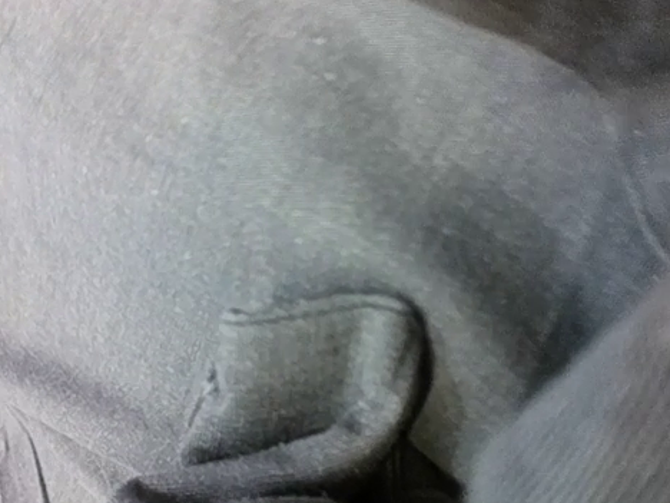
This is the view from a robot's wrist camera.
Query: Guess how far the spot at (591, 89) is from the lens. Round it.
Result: 7 cm
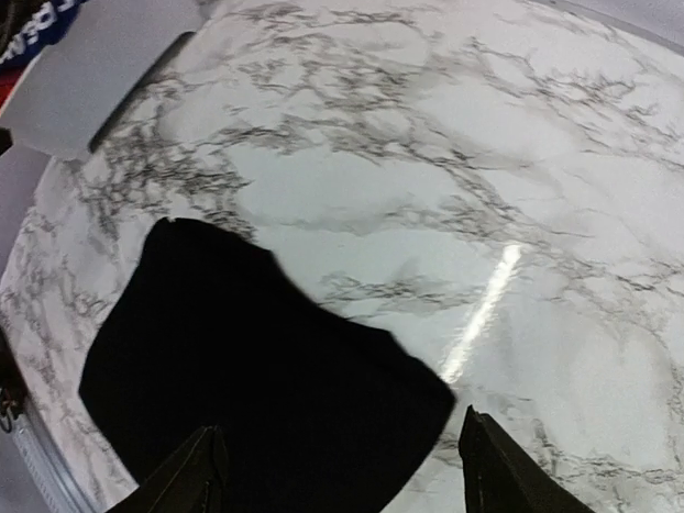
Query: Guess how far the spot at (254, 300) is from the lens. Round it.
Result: 30 cm
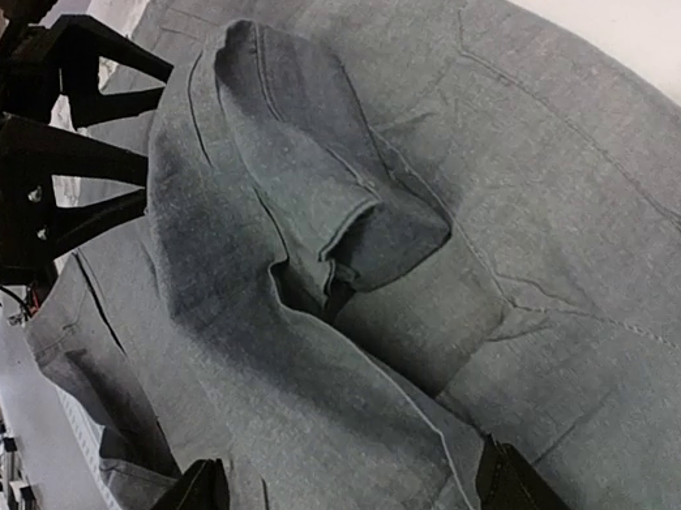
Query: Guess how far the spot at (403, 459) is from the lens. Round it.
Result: 15 cm
